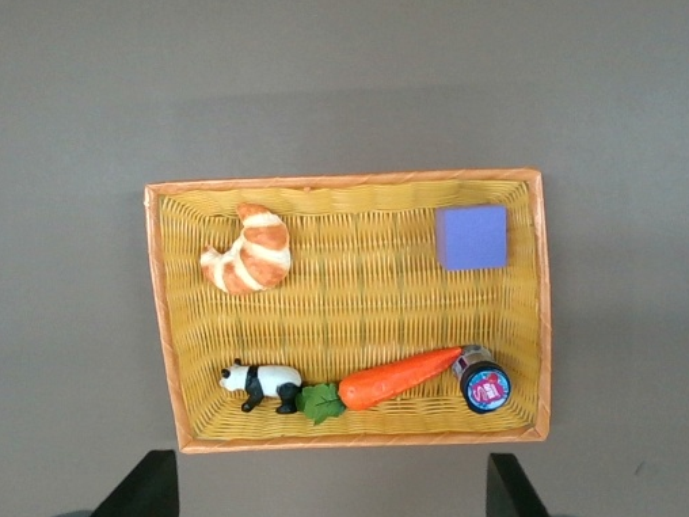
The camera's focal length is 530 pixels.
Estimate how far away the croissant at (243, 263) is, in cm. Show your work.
Actual size ~ 9.6 cm
Edges: (223, 290), (279, 218)
Size in pixels = sqrt((279 - 223)**2 + (290 - 218)**2) = 91 px
Distance from the camera = focal length * actual size / size in pixels = 530 * 9.6 / 91 = 55.9 cm
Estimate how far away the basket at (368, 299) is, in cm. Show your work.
Actual size ~ 39.8 cm
Edges: (158, 319), (550, 303)
Size in pixels = sqrt((550 - 158)**2 + (319 - 303)**2) = 392 px
Distance from the camera = focal length * actual size / size in pixels = 530 * 39.8 / 392 = 53.8 cm
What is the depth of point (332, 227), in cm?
58.3
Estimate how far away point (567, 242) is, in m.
0.59
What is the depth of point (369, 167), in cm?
57.8
